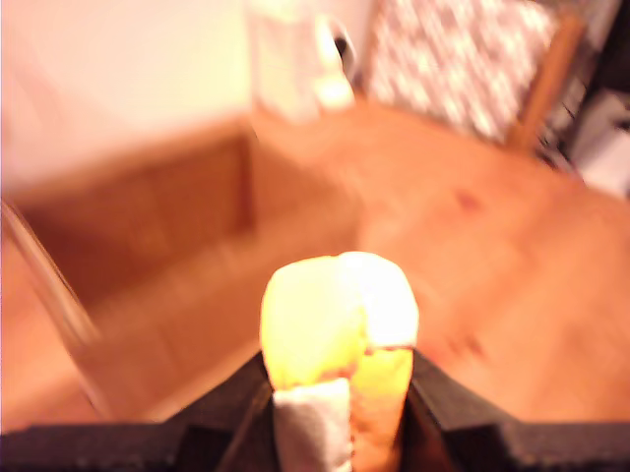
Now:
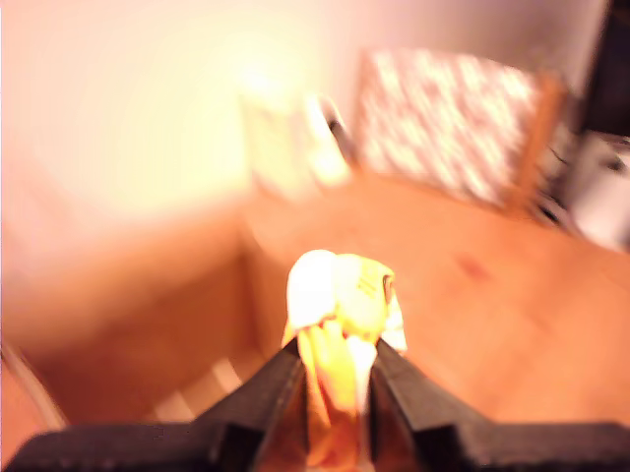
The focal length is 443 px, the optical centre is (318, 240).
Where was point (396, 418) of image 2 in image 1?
on the gripper
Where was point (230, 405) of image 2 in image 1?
on the gripper
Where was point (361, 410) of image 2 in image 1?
moved
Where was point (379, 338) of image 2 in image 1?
moved
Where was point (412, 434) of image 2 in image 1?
on the gripper
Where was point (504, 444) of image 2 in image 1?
on the gripper
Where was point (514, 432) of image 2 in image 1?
on the gripper
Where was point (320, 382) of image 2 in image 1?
moved
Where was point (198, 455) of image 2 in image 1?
on the gripper
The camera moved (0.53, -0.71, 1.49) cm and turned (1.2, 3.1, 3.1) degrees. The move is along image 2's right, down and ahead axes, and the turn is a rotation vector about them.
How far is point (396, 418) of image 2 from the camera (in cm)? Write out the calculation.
In image 1: it moves with the camera, so can't triangulate
Estimated depth ≈ 8.1 cm
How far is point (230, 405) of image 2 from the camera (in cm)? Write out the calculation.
In image 1: it moves with the camera, so can't triangulate
Estimated depth ≈ 8.3 cm
